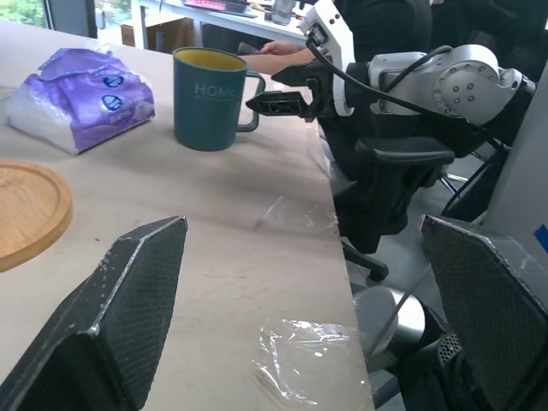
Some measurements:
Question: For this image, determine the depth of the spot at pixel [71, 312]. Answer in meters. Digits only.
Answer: 0.058

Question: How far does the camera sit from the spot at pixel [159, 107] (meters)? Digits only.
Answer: 0.433

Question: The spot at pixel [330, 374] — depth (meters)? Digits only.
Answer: 0.196

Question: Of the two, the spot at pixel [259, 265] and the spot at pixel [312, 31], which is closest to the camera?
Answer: spot at pixel [259, 265]

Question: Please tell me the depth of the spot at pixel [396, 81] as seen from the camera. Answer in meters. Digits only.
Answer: 0.312

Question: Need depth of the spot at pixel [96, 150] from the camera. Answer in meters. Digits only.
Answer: 0.333

